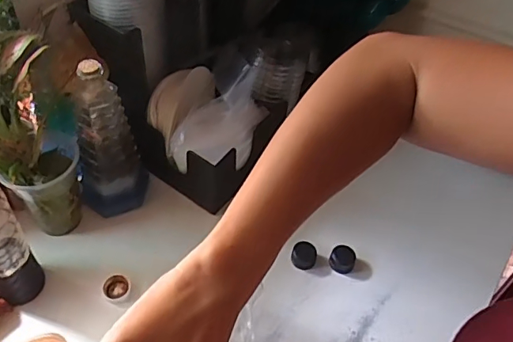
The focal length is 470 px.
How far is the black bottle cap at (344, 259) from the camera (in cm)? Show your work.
Edges: (342, 244), (342, 274)
Real span ≈ 3.7 cm
Apparent span = 274 - 244 = 30 px
Distance = focal length × real span / apparent span = 470 × 3.7 / 30 = 58.0 cm
